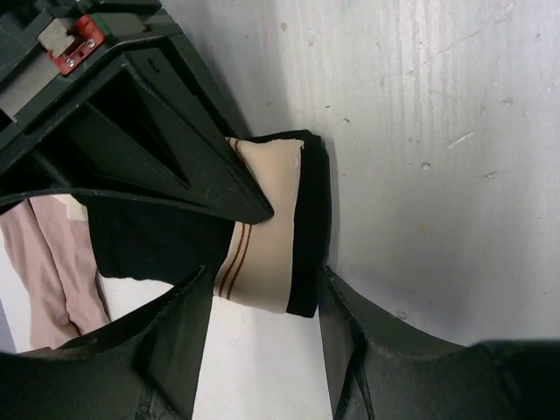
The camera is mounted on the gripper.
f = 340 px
nearer of the spot at pixel (x=398, y=323) and the spot at pixel (x=247, y=275) - the spot at pixel (x=398, y=323)
3D dist the spot at pixel (x=247, y=275) to the spot at pixel (x=398, y=323) - 3 inches
the spot at pixel (x=332, y=262) depth - 6 inches
the spot at pixel (x=321, y=274) depth from viewpoint - 5 inches
the spot at pixel (x=191, y=149) camera depth - 5 inches
